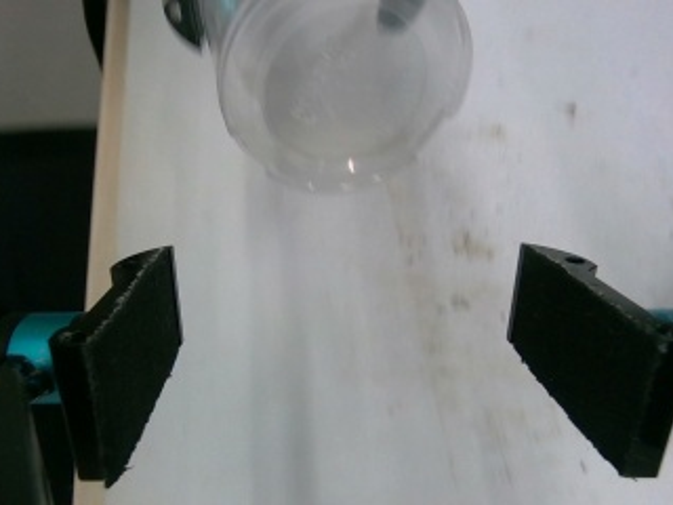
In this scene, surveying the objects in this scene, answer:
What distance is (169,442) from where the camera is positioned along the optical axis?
0.604 feet

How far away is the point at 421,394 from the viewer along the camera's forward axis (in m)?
0.204

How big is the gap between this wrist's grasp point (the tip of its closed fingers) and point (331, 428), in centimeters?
10.6

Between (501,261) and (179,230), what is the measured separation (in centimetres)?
16.1

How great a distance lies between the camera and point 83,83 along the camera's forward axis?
101.1 centimetres

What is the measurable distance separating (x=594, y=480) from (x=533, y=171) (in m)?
0.152

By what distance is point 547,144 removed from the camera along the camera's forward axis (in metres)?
0.269

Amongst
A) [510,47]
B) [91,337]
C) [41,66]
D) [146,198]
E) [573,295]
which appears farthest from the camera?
[41,66]

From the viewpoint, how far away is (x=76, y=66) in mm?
1028

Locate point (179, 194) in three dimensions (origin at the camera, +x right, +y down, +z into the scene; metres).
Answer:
(-0.081, -0.030, 0.231)

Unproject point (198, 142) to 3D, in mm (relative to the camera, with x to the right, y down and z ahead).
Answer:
(-76, -61, 245)

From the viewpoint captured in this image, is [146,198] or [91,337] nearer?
[91,337]

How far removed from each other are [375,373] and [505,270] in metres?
0.085

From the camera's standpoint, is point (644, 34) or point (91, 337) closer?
point (91, 337)

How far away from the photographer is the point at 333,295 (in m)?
0.218

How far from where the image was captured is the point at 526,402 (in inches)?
8.22

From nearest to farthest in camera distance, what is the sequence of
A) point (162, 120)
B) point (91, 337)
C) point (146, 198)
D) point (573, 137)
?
point (91, 337)
point (146, 198)
point (162, 120)
point (573, 137)

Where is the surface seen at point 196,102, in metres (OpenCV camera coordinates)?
(-0.080, -0.086, 0.255)

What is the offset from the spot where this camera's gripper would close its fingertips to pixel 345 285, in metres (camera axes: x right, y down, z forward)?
(0.005, 0.009, 0.108)

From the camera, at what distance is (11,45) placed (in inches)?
40.79

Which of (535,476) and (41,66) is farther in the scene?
(41,66)

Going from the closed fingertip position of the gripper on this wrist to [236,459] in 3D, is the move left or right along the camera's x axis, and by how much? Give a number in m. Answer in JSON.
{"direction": "left", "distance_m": 0.040}

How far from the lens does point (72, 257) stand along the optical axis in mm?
328

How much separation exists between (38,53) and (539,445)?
128.4 cm

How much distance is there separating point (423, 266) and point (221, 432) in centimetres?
12.1

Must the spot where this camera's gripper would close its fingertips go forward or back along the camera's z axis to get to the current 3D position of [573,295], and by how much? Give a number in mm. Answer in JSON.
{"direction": "back", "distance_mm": 23}

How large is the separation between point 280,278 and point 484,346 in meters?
0.099
